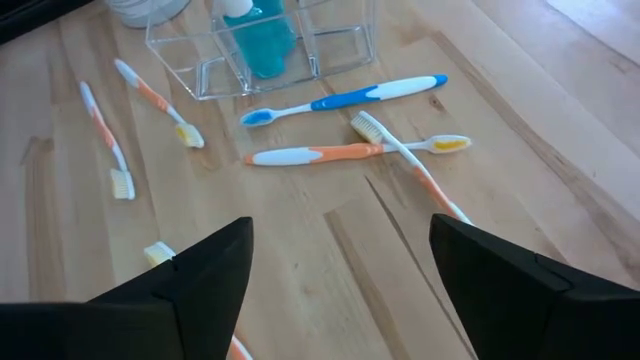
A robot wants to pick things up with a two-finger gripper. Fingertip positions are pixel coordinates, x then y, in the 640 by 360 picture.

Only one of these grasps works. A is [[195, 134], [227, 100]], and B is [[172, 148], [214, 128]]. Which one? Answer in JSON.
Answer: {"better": "B", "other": "finger_hits_object"}

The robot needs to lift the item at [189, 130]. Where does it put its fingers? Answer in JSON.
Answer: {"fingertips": [[177, 151], [210, 128]]}

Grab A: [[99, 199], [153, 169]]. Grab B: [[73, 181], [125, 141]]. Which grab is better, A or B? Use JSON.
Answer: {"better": "A", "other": "misses"}

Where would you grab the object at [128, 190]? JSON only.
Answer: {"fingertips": [[109, 196], [145, 177]]}

